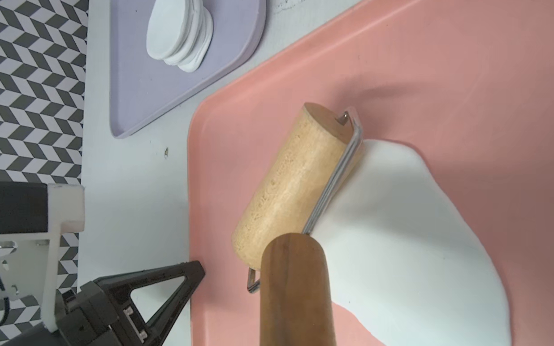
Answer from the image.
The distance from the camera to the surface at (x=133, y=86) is 16.9 inches.
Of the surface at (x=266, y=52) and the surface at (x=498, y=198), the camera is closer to the surface at (x=498, y=198).
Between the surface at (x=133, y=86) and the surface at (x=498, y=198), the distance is 17.1 inches.
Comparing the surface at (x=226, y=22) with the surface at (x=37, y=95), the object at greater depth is the surface at (x=37, y=95).
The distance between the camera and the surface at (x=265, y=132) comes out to 9.7 inches.
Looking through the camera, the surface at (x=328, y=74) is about 8.3 inches away.
